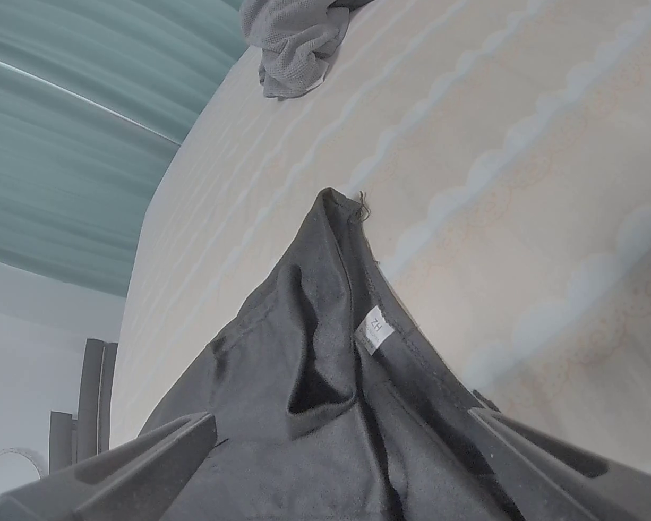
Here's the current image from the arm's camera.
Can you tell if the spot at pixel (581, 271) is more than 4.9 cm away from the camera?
yes
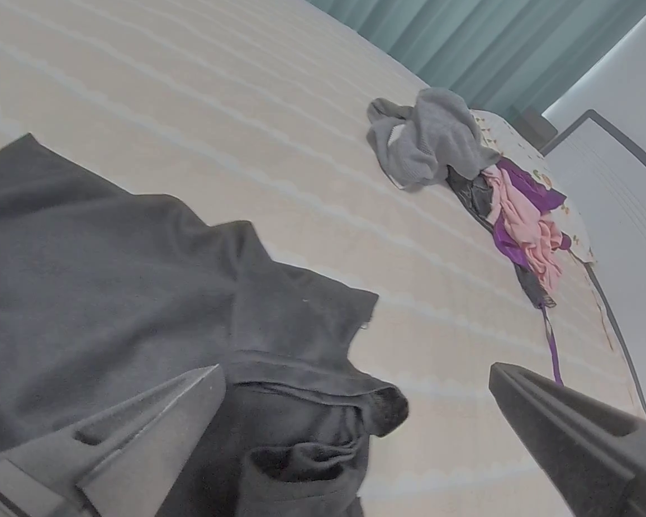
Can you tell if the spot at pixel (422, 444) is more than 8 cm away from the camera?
yes
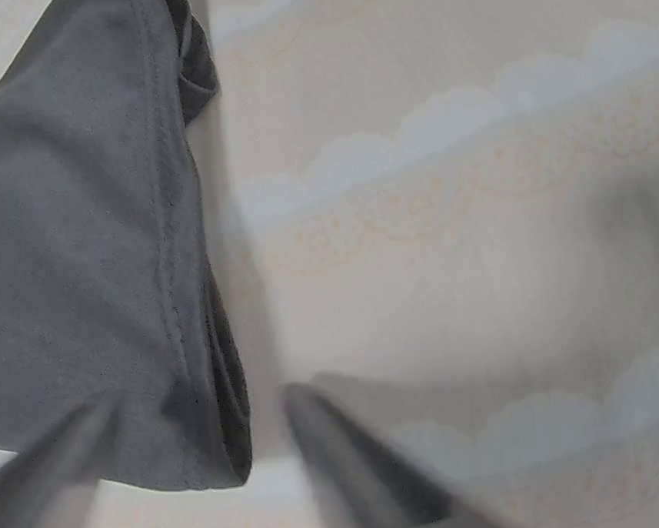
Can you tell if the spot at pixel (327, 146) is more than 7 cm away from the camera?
yes
